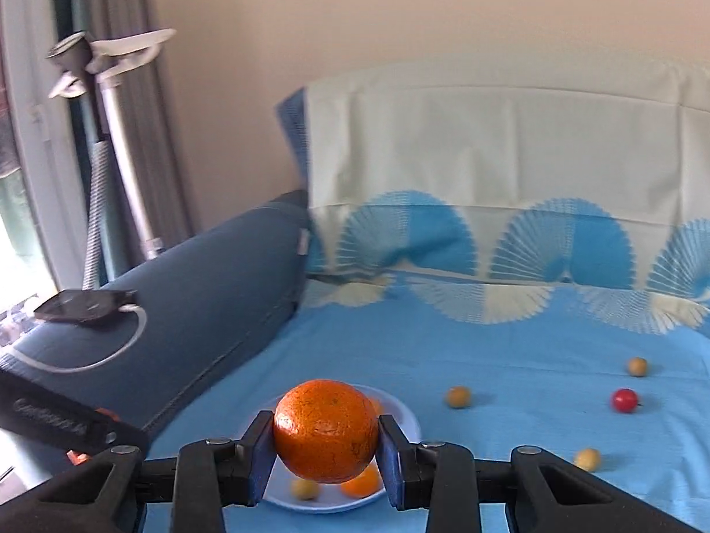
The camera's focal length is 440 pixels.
Edge to edge, how wide is the larger orange @ (323, 420)? [cm]
Answer: Best guess: 3.0 centimeters.
Depth reading at the red fruit @ (623, 399)? [cm]
Answer: Roughly 40.9 centimeters.
Quick check: how far is the plate @ (330, 501) from the blue cloth @ (546, 378)? [cm]
Answer: Somewhere around 31.3 centimeters.
Please report the distance between the lens and the blue cloth @ (546, 378). [cm]
Answer: Around 50.0 centimeters.
